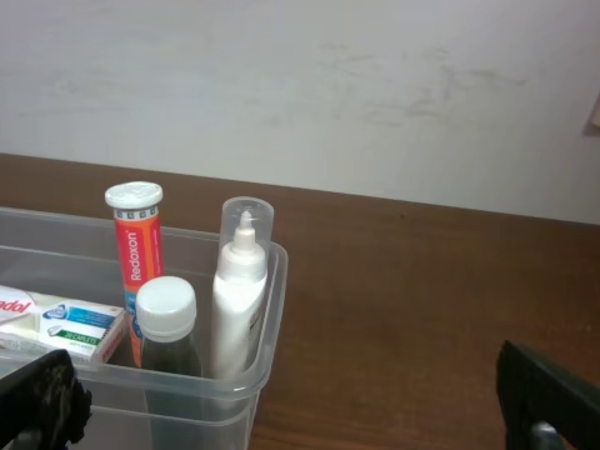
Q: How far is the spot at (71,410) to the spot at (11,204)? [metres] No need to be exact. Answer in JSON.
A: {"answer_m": 0.53}
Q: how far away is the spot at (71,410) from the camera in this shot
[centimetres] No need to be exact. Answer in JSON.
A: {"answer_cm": 8}
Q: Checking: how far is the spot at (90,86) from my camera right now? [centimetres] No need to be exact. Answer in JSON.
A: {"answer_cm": 59}
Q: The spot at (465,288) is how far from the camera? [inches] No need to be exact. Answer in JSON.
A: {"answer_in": 17}
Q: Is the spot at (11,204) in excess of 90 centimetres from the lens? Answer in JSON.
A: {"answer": false}
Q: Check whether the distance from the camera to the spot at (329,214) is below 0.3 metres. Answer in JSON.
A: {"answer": false}
